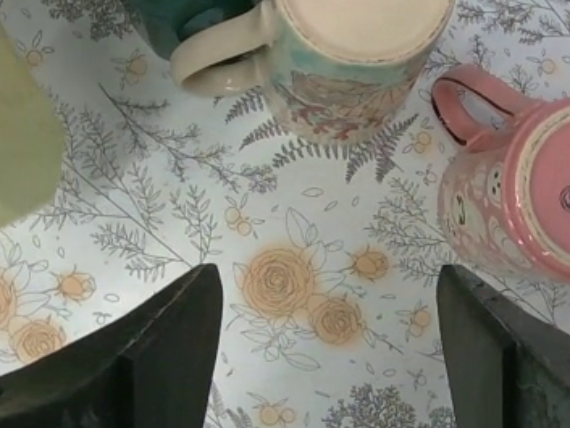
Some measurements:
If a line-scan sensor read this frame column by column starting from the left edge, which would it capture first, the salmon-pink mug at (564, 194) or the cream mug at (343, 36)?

The cream mug.

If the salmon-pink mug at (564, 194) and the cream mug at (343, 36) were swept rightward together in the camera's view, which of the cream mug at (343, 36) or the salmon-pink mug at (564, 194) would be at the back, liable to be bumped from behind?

The cream mug.

